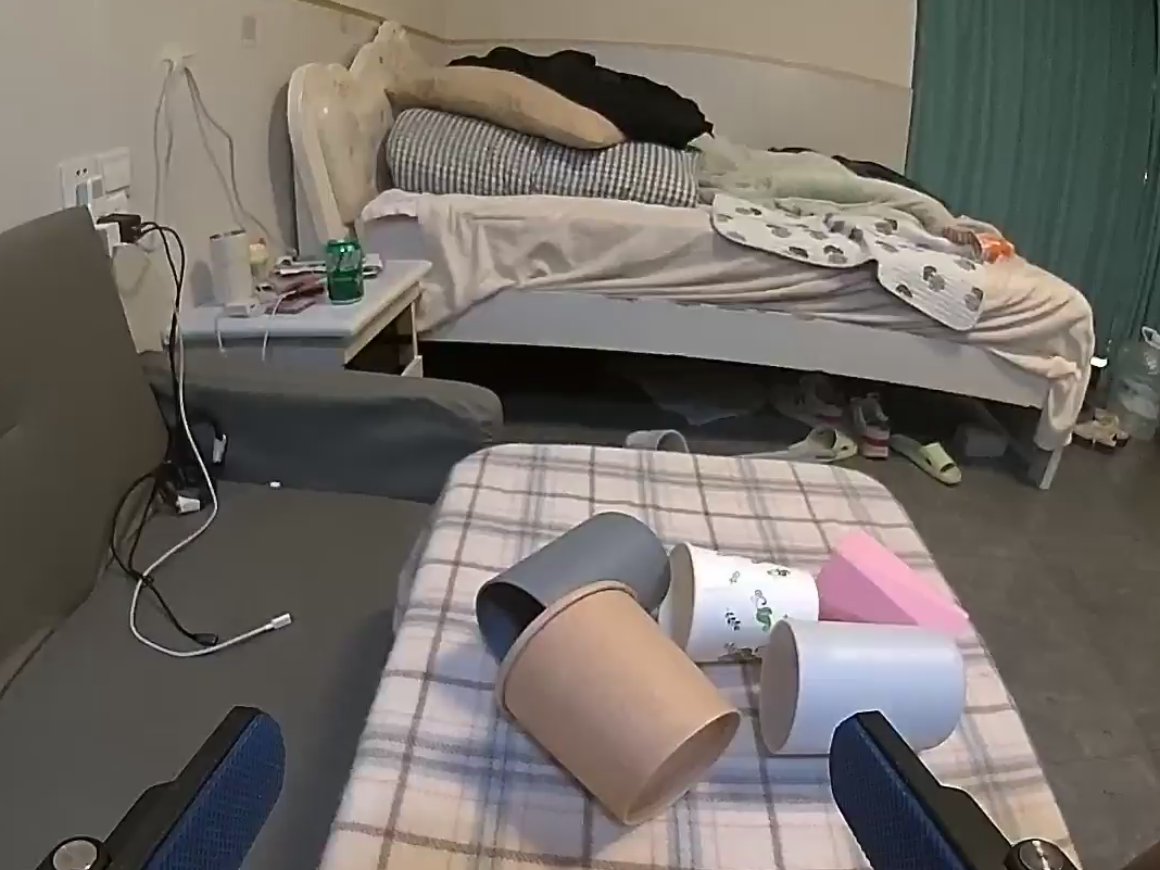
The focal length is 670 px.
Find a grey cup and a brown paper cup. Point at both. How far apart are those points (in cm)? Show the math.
Grey cup: pixel (612, 543), depth ≈ 37.7 cm
Brown paper cup: pixel (593, 681), depth ≈ 28.2 cm
Gap in the image plane ≈ 5.9 cm
Depth gap = 37.7 - 28.2 = 9.5 cm
Total distance = sqrt(gap in the image plane^2 + depth gap^2) = sqrt(5.9^2 + 9.5^2) = 11.2 cm
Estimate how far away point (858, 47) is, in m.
2.150
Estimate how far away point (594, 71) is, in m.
1.499
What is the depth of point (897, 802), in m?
0.077
